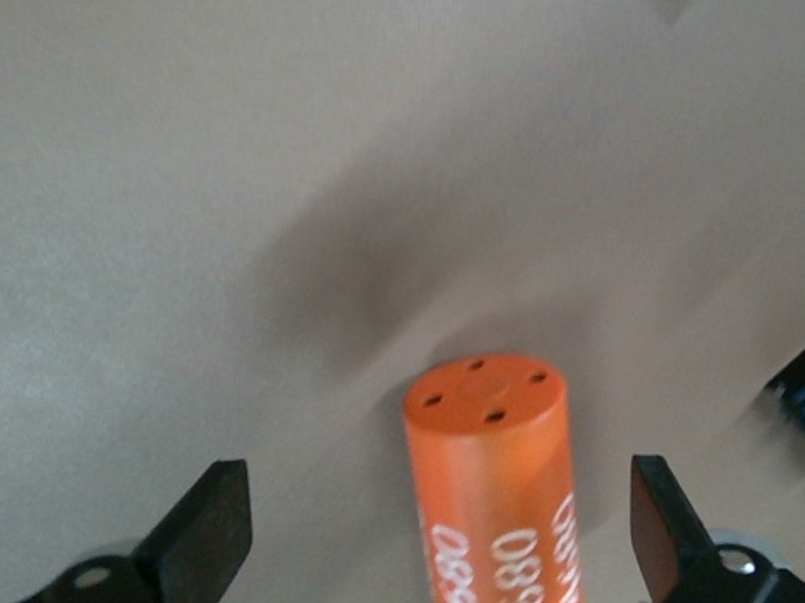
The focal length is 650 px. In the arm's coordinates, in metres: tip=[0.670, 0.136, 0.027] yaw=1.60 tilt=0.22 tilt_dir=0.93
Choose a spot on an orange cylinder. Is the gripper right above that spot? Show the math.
Orange cylinder: at (488, 486)
Going straight down, the gripper lands at: (443, 469)
Error right in the image ≈ 0.011 m
Error up in the image ≈ -0.004 m
Image right, in the arm's axes = (cos(yaw), sin(yaw)) = (cos(1.60), sin(1.60)) = (-0.029, 1.000)
Image up, in the arm's axes = (-sin(yaw), cos(yaw)) = (-1.000, -0.029)
Move = error right × image right + error up × image up = 0.011 × (-0.029, 1.000) + (-0.004) × (-1.000, -0.029) = (0.004, 0.011) m
Goal = tip + move = (0.670, 0.136) + (0.004, 0.011) = (0.674, 0.147) m
Length of the move = √(0.004² + 0.011²) = 0.012 m
Lined up (within 0.02 m)? 0.012 < 0.02, so yes
